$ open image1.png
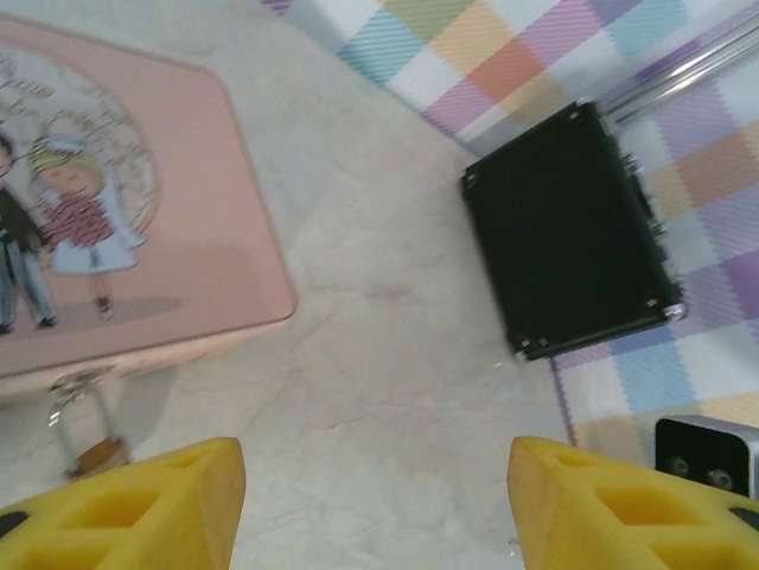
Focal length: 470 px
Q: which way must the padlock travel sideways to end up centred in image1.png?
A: Right.
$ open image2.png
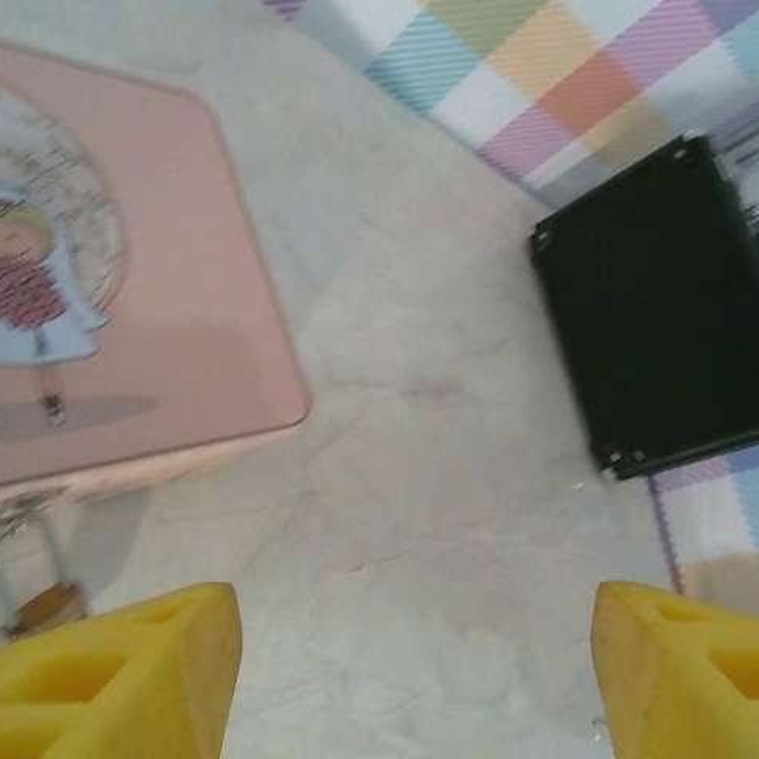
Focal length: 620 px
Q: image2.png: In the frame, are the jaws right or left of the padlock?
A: Right.
